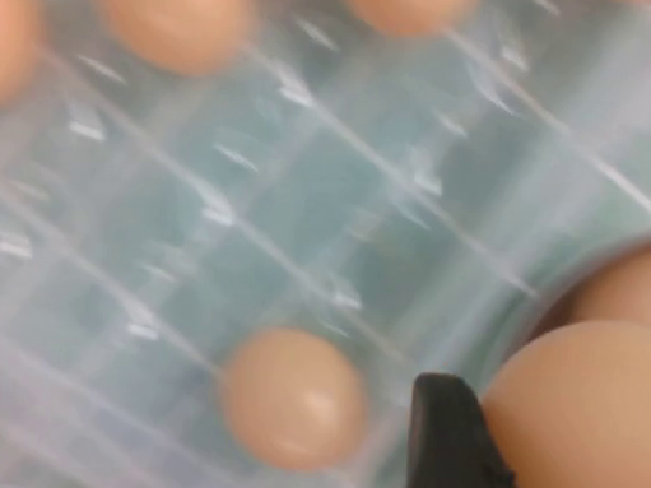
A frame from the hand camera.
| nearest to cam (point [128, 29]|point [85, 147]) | Point [128, 29]. |
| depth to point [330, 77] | 10.0 inches. |
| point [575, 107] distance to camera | 9.9 inches. |
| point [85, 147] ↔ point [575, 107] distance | 6.3 inches. |
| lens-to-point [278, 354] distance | 9.0 inches. |
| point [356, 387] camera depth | 9.3 inches. |
